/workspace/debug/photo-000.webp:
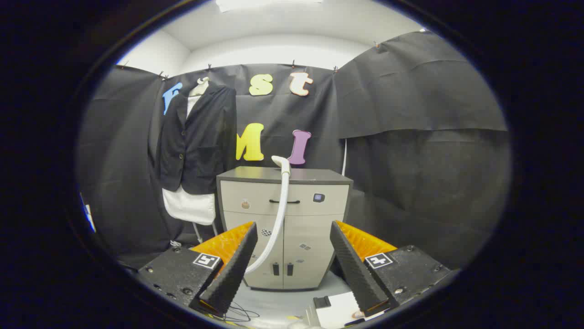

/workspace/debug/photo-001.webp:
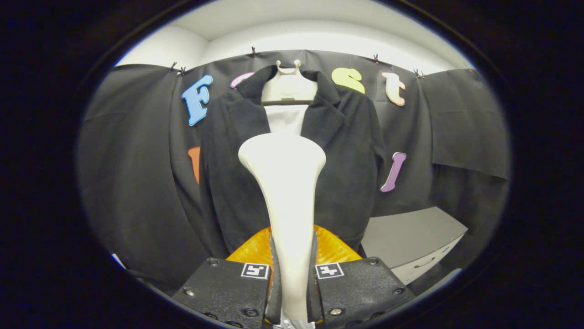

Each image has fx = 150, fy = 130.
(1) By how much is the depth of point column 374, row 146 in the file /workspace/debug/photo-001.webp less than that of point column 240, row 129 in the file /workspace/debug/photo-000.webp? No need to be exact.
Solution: 729 mm
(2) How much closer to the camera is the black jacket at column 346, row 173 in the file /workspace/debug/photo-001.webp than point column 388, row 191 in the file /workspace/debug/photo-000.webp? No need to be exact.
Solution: 399 mm
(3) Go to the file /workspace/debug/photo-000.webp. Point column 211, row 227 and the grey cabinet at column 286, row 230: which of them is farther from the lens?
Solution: point column 211, row 227
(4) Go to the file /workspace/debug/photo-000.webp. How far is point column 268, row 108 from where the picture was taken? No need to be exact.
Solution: about 1046 mm
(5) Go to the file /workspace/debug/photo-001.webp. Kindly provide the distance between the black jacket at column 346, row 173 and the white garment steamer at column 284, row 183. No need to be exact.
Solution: about 192 mm
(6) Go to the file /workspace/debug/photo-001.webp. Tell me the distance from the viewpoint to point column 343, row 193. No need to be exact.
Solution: about 284 mm
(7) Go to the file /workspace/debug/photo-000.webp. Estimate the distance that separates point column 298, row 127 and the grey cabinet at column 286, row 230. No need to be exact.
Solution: about 857 mm
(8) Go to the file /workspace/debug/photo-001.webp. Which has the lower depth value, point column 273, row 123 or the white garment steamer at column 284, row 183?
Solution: the white garment steamer at column 284, row 183
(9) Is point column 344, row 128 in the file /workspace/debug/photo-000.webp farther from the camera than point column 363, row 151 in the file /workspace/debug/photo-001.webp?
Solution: yes
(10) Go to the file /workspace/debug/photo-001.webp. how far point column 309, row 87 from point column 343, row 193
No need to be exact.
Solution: about 279 mm
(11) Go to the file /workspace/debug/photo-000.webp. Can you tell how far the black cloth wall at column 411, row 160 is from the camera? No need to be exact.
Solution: about 535 mm
